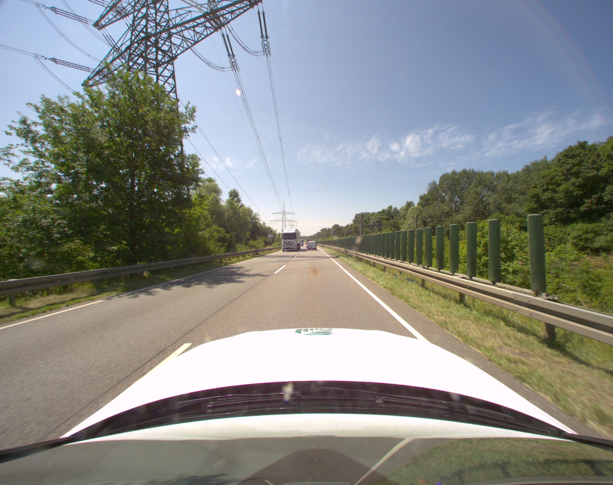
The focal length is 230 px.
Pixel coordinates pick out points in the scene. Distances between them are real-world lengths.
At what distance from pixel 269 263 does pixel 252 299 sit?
10873 millimetres

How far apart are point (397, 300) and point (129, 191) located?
1176cm

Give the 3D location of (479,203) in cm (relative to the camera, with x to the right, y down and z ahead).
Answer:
(3764, -825, 5136)

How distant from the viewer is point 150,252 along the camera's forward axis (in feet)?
39.7

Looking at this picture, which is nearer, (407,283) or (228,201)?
(407,283)

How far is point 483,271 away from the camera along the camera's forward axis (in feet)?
31.2

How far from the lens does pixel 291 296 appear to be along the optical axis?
21.4 ft

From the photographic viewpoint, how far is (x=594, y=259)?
722 centimetres

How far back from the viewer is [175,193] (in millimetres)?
12780

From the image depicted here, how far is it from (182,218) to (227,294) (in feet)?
38.9

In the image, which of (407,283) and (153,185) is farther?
(153,185)

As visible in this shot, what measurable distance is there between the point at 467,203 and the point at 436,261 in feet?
203

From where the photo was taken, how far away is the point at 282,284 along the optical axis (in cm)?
831

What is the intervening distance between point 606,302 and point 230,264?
17324 mm

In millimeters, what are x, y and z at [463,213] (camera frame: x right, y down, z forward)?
(40481, -7274, 60878)

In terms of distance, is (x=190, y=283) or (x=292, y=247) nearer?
(x=190, y=283)

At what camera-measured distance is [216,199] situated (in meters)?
41.7

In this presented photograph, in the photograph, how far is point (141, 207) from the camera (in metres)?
12.3

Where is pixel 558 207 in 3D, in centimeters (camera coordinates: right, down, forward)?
(3457, -471, 3208)

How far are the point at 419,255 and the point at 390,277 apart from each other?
4.97 ft

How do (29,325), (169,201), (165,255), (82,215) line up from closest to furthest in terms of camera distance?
(29,325), (82,215), (165,255), (169,201)

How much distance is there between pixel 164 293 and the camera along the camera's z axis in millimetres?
7104

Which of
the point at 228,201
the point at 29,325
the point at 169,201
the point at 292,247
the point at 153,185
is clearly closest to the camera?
the point at 29,325
